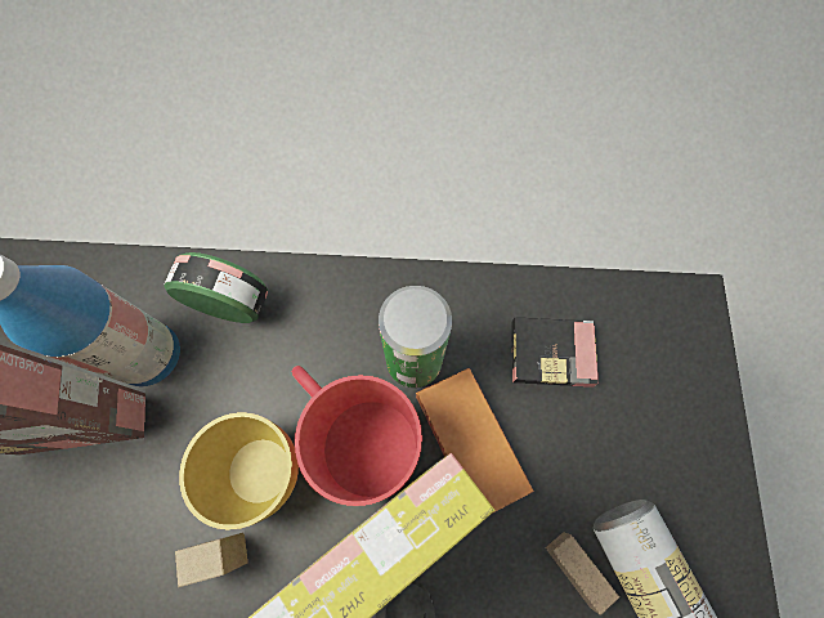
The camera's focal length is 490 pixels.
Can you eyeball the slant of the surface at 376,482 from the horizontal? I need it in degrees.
0 deg.
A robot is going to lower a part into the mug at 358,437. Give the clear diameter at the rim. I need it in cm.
8.2 cm.
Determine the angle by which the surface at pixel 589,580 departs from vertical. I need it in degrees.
90 deg.
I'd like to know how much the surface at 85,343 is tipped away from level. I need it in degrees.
90 deg.
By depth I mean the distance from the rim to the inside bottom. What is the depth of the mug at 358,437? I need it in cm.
10.8 cm.
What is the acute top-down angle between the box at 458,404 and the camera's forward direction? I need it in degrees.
26 deg.
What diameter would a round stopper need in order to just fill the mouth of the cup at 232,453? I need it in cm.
7.9 cm.
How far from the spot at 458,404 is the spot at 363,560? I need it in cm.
22.9 cm.
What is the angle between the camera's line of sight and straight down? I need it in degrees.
19 deg.
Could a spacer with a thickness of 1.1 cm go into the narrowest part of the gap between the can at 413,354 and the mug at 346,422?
Yes.
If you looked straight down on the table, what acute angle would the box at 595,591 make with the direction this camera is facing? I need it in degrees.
37 deg.
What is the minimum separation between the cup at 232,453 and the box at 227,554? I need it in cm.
0.8 cm.
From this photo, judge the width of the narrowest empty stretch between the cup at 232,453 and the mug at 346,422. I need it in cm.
1.4 cm.
